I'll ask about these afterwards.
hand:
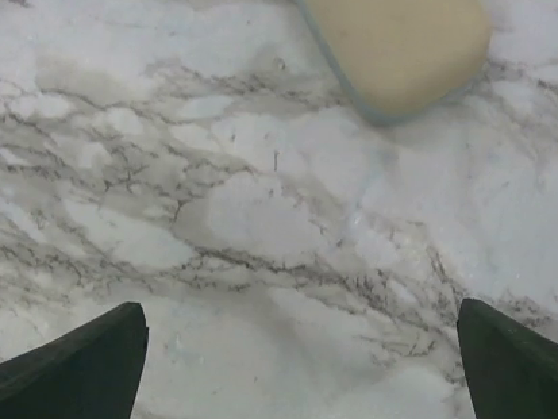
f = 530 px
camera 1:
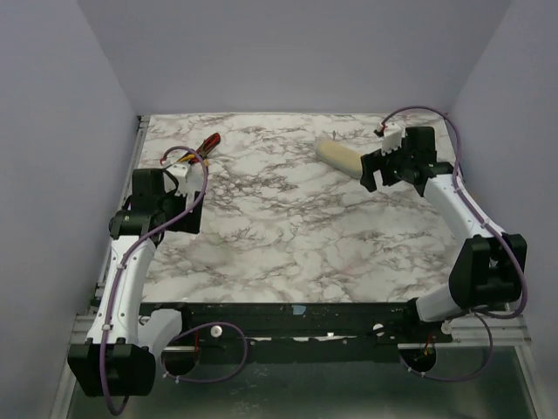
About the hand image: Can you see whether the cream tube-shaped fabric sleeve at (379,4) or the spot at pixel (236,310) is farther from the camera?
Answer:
spot at pixel (236,310)
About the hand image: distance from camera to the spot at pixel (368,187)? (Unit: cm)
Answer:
28.6
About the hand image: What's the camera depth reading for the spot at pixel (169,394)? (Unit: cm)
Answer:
29.2
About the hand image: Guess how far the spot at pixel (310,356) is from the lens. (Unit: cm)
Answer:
28.6
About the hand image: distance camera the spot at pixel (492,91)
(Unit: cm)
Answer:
28.1
